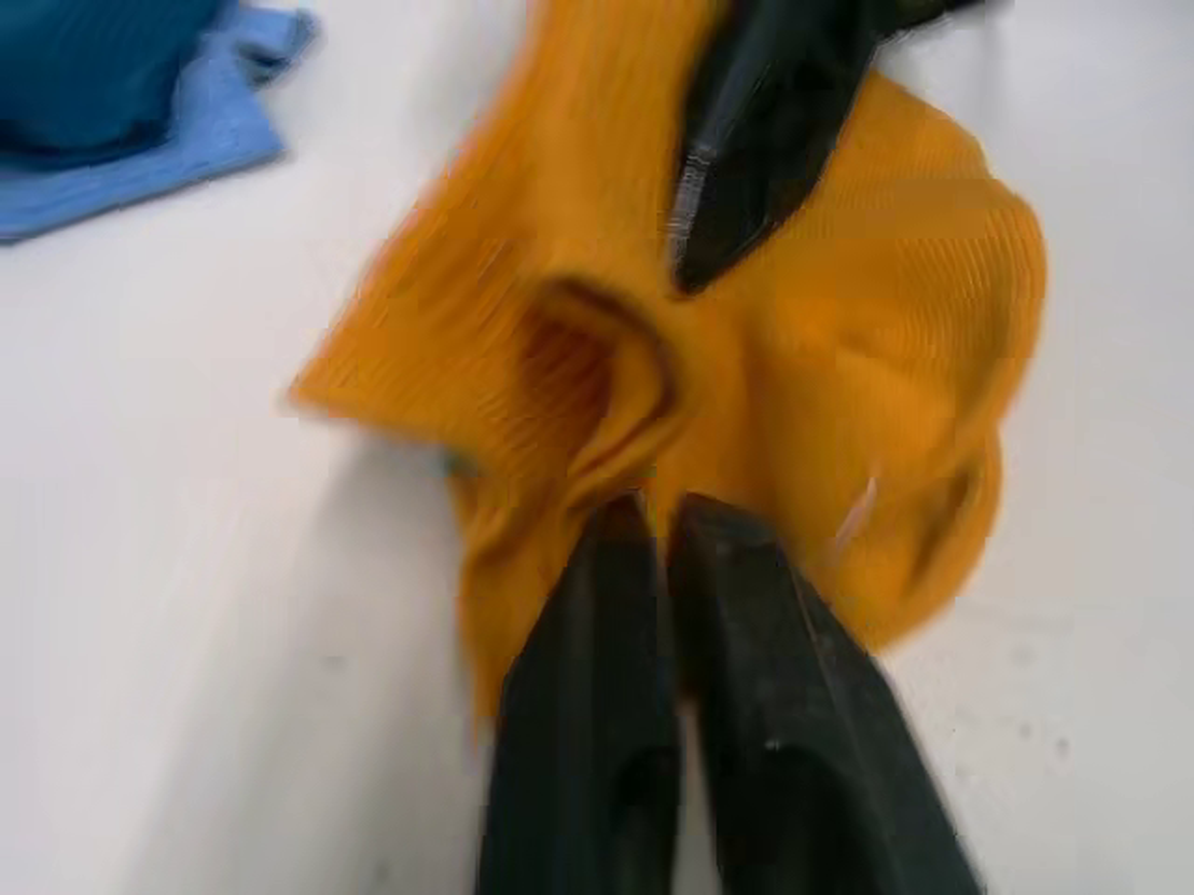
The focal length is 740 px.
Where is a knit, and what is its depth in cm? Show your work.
Position in the image: (827, 392)
Endpoints: (409, 217), (963, 578)
Span in the image = sqrt((963 - 409)**2 + (578 - 217)**2) = 661 px
Real span ~ 8.9 cm
Depth = focal length * real span / span in the image = 740 * 8.9 / 661 = 10.0 cm
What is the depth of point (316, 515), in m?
0.119
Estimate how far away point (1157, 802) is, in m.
0.095
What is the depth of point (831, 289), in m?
0.113
